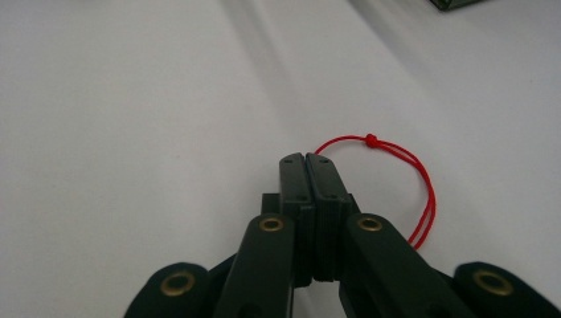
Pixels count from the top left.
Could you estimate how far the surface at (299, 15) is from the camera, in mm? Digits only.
165
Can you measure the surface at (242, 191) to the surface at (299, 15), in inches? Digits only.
4
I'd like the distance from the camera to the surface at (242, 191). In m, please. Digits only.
0.11
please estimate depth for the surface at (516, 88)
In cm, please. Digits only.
14
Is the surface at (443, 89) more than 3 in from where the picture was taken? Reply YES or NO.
YES.
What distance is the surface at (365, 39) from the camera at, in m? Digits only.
0.16
